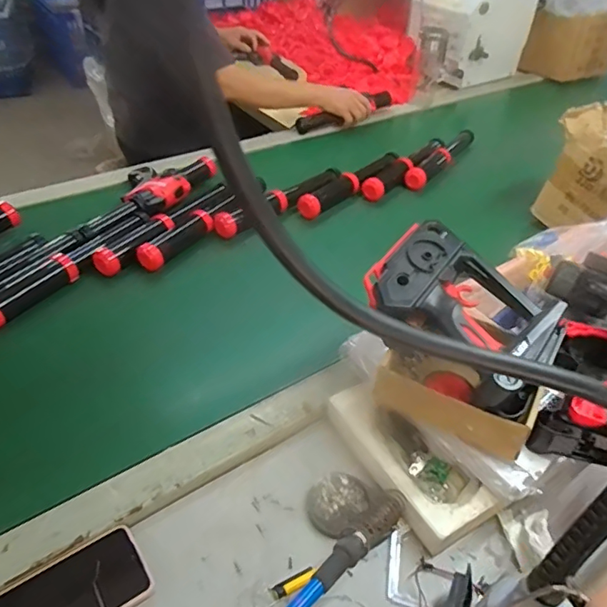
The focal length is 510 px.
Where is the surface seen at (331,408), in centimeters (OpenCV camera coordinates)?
(3.4, 12.5, 61.0)

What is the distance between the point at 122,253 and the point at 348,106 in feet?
2.225

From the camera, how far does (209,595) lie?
18.78 inches

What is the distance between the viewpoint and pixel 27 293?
28.74 inches

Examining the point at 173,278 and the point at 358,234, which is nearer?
the point at 173,278

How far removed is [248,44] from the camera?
155.3cm

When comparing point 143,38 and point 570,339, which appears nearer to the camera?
point 570,339

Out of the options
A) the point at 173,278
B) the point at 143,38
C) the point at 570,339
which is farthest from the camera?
the point at 143,38

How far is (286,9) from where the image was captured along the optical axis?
1.832 meters

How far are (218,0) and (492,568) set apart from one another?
2.031 metres

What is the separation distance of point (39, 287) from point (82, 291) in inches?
2.26

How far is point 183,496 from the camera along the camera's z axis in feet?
1.816

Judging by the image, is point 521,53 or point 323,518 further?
point 521,53

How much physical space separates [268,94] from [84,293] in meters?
0.717

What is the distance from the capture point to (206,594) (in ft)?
1.566

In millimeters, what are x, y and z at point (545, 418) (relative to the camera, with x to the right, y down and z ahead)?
(248, 118, 520)

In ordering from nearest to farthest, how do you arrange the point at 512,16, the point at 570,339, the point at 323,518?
the point at 323,518, the point at 570,339, the point at 512,16

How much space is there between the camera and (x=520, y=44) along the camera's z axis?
1.605 metres

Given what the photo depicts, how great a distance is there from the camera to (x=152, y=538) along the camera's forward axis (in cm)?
51.0

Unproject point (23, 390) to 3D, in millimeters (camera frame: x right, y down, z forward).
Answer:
(-377, 117, 698)

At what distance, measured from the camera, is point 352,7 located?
1600 millimetres

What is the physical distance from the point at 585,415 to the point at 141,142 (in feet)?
4.435

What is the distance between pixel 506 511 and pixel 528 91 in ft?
4.982
